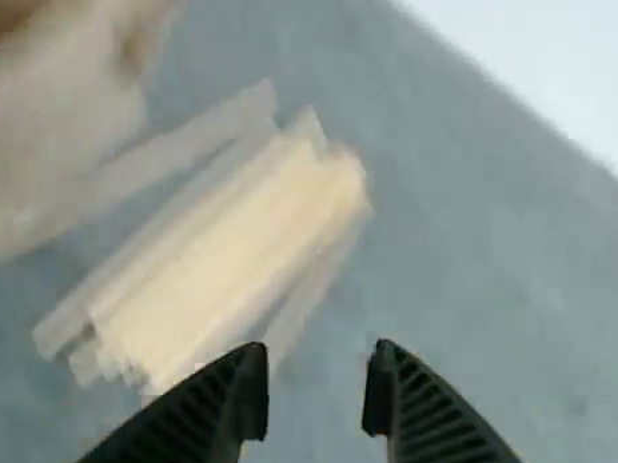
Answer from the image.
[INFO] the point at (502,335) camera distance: 40.3 centimeters.
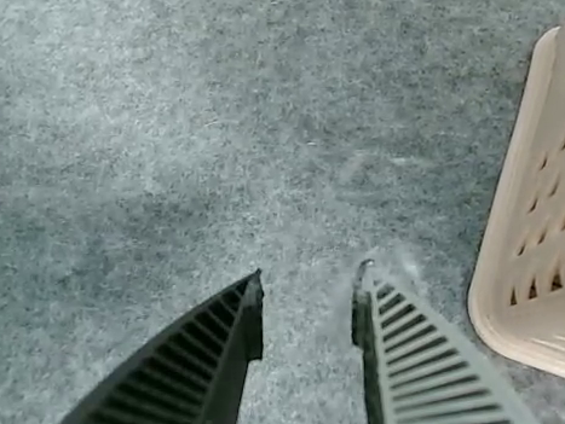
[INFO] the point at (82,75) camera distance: 23.0 centimeters.
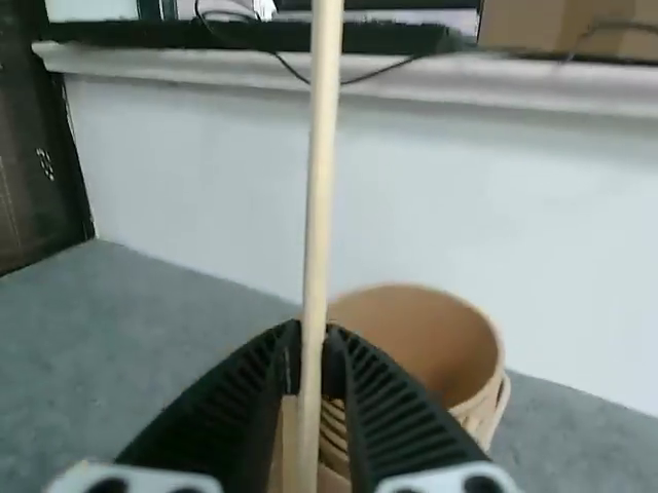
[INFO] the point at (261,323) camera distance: 49.2 centimeters.
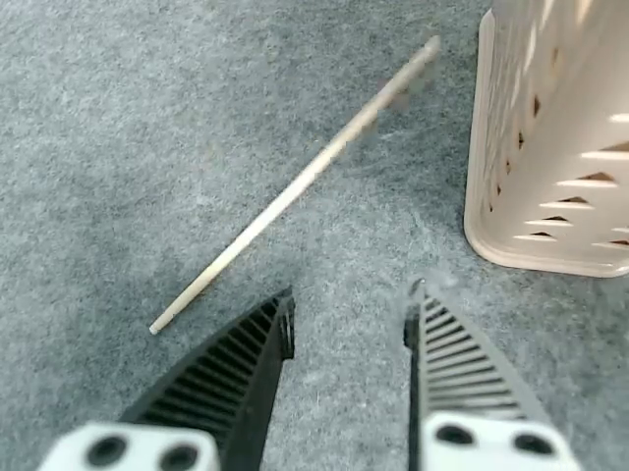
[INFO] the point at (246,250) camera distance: 21.1 centimeters.
